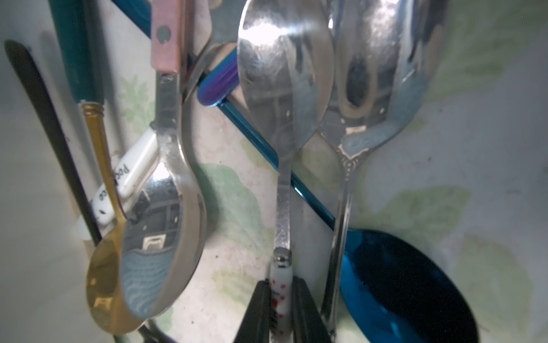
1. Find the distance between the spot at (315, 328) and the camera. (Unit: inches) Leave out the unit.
2.4
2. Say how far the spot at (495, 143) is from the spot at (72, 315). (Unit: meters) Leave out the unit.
0.209
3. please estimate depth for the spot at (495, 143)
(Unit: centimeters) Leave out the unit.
7.1
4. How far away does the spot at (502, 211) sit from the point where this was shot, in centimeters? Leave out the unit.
7.4
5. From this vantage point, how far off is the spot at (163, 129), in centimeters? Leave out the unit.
8.3
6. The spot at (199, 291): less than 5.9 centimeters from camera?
no
